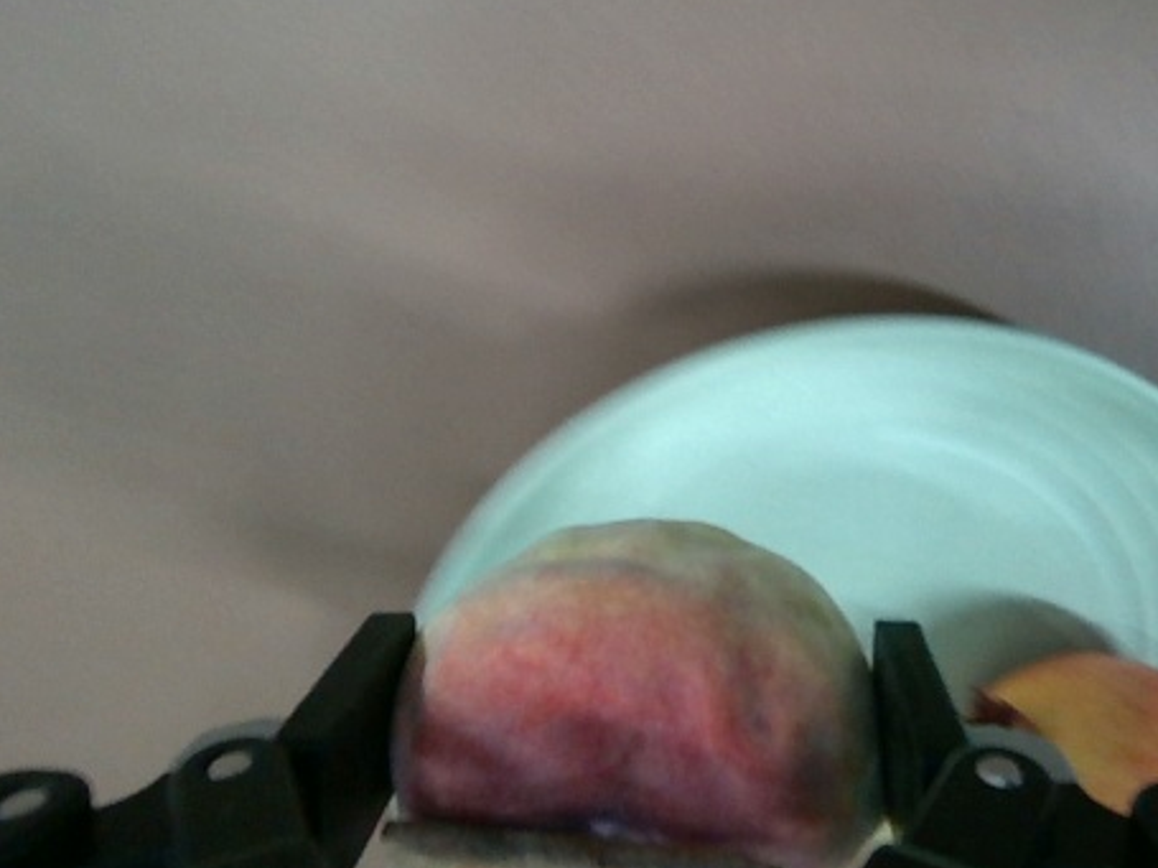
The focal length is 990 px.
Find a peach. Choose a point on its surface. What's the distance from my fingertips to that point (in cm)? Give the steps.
Where the fingertips would meet: at (651, 657), depth ~ 16.4 cm
Peach: at (650, 678), depth ~ 12.5 cm
Forward = object depth - fingertip depth = 12.5 - 16.4 = -3.9 cm
Right of the fingertips ~ 0.2 cm
Down from the fingertips ~ -1.1 cm
Distance = sqrt(forward**2 + right**2 + down**2) = sqrt((-3.9)**2 + 0.2**2 + (-1.1)**2) = 4.1 cm
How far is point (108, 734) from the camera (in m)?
0.247
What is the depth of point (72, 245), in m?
0.214
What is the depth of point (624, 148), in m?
0.217
